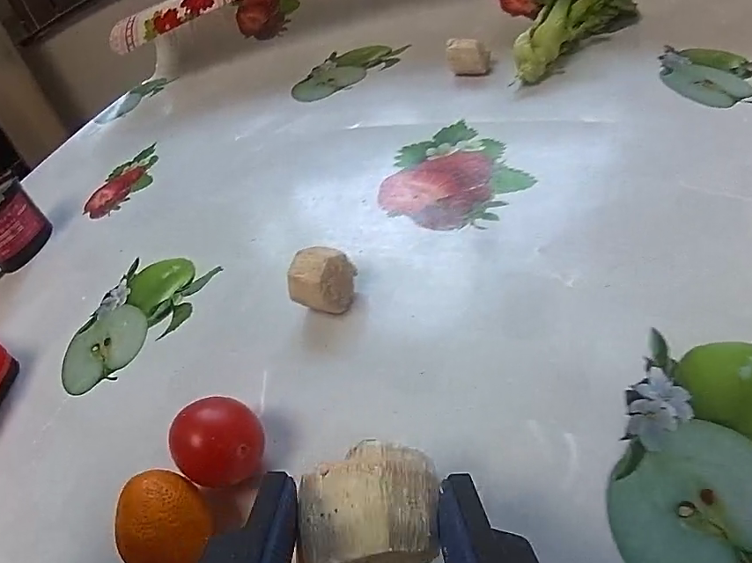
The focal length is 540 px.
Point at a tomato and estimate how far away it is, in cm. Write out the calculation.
Pixel: (216, 440)
Edge pixels: (216, 396), (216, 489)
Span in pixels = 489 − 396 = 93 px
True span ≈ 3.0 cm
Depth = focal length × true span / span in pixels = 540 × 3.0 / 93 = 17.4 cm
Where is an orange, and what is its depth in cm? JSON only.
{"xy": [161, 521], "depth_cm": 14.7}
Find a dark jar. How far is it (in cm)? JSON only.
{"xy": [8, 223], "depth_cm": 33.9}
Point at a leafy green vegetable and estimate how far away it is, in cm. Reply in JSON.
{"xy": [566, 16], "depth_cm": 28.7}
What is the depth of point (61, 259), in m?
0.340
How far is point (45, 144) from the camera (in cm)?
164.9
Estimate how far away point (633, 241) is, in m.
0.193
